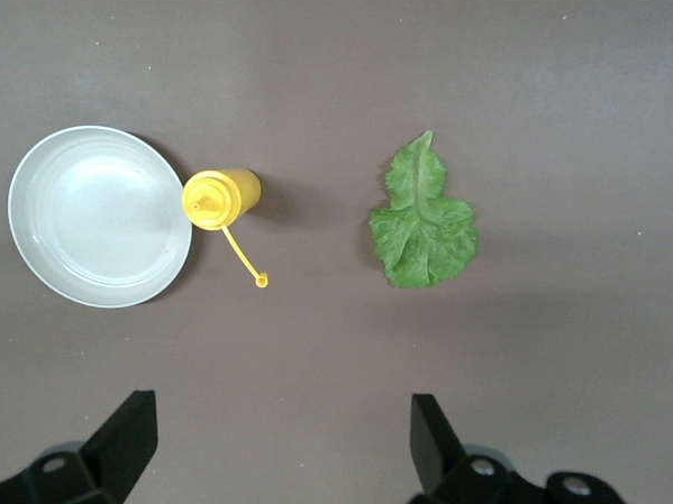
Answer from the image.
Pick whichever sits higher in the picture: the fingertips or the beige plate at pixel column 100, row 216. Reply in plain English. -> The beige plate at pixel column 100, row 216 is higher in the picture.
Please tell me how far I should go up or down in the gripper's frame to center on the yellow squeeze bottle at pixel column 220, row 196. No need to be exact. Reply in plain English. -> The up/down move of the end effector in its own frame that lines it up with the yellow squeeze bottle at pixel column 220, row 196 is 3 inches up.
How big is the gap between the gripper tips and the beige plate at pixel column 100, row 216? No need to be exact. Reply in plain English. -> Around 16 inches, I'd say.
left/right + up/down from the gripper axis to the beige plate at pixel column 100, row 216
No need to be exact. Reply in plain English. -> The sideways and vertical offset from the gripper's axis to the beige plate at pixel column 100, row 216 is 9 inches to the left and 2 inches up.
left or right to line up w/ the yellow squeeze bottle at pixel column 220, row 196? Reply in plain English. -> Confirmed: left.
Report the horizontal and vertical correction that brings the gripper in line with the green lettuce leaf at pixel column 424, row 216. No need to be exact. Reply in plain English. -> Just 5 inches to the right and 2 inches up.
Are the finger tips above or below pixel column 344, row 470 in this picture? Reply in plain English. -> In the picture, the finger tips are above pixel column 344, row 470.
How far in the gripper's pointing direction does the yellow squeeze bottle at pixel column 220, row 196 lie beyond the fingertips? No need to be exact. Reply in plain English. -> Still 7 inches.
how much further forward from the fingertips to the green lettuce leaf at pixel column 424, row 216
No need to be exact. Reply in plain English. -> 12 inches.
